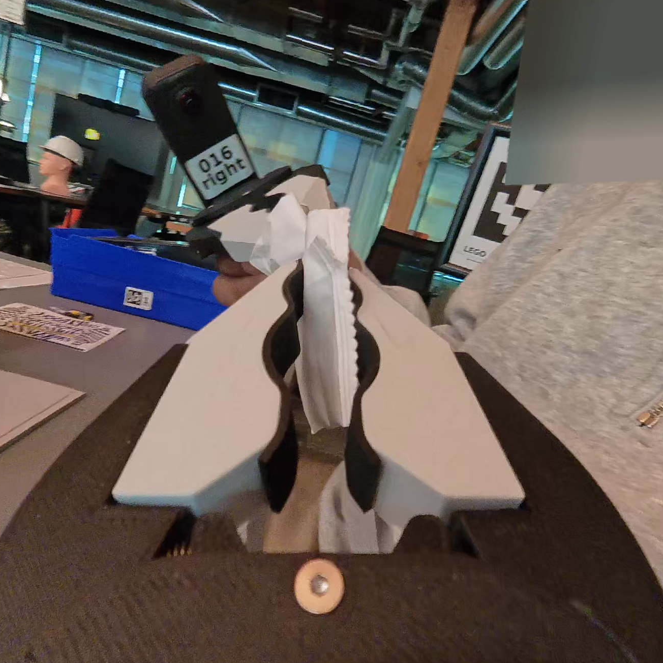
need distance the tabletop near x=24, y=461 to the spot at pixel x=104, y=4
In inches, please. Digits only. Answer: 258.3
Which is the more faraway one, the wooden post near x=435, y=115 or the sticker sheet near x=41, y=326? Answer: wooden post
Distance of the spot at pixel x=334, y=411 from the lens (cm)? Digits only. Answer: 11.9
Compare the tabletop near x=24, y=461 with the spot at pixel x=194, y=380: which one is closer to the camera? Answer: spot at pixel x=194, y=380
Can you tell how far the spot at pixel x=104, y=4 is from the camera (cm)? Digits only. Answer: 473.1
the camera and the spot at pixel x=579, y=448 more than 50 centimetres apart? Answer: No
